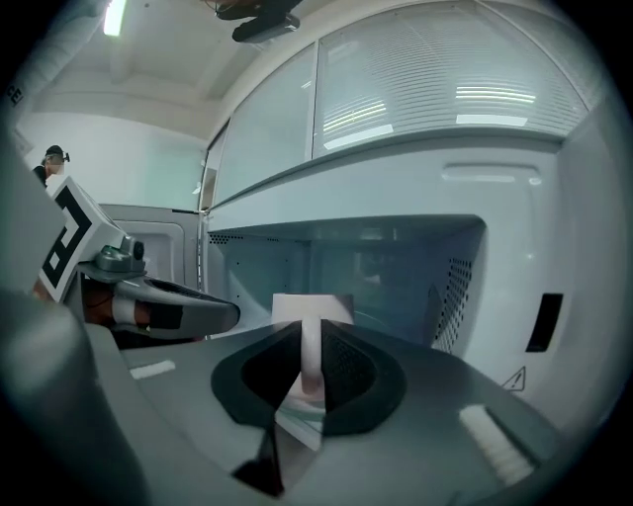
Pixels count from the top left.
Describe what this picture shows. A fisheye view from a gripper shows its grey body and fingers in front of a pale open compartment with perforated side panels, with another device bearing a black-and-white marker and part of a person at the left.
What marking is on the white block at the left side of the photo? It has a bold black geometric pattern, like a fiducial marker.
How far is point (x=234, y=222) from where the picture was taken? 0.168 m.
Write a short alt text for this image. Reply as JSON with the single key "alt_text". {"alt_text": "Fisheye gripper view of an open, pale compartment with perforated walls"}
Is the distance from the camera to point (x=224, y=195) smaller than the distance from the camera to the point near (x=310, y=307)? No.
